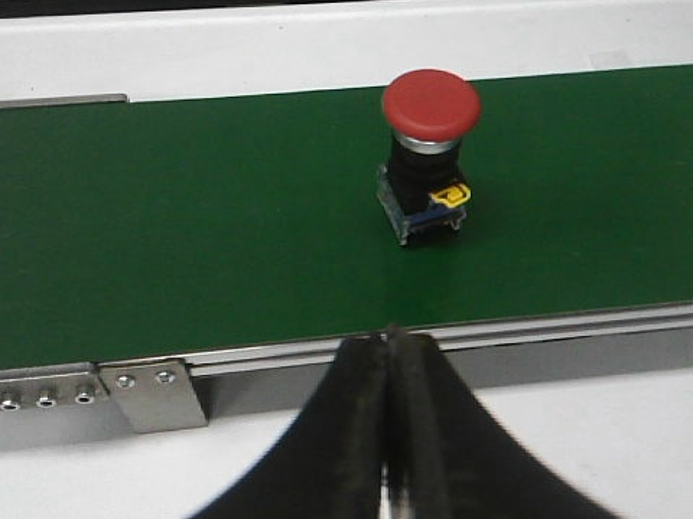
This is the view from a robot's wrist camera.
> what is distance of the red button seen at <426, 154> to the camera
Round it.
I'd estimate 27 centimetres.
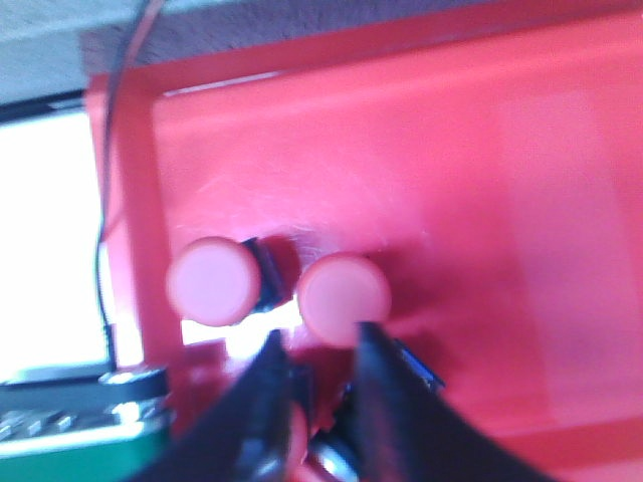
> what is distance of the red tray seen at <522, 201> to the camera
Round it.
I'd estimate 27 centimetres.
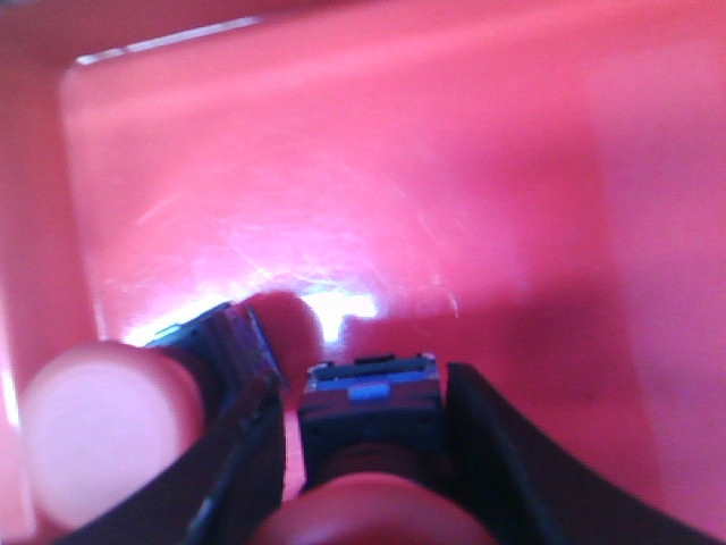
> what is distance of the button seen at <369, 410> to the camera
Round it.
I'd estimate 10 centimetres.
